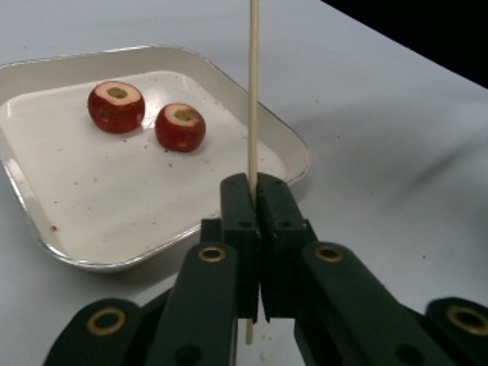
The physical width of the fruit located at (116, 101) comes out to three centimetres.
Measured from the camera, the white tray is sixteen centimetres away.
